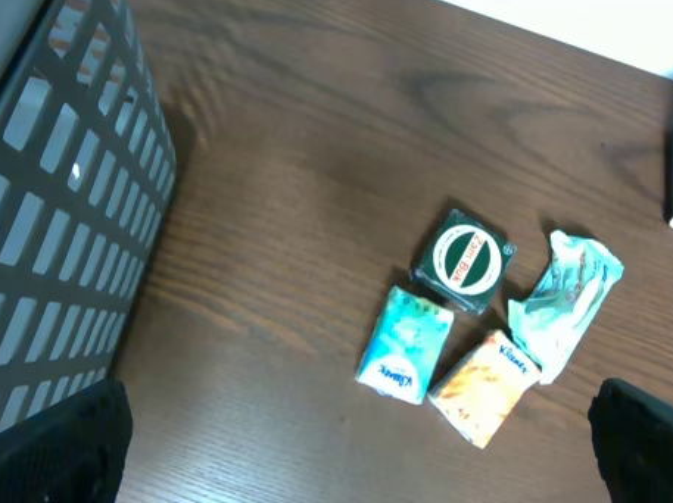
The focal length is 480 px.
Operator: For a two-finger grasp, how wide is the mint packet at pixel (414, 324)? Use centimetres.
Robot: approx. 5.0cm
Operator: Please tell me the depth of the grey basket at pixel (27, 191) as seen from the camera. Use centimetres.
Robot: approx. 16.5cm
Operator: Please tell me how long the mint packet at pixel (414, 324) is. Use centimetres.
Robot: approx. 7.5cm
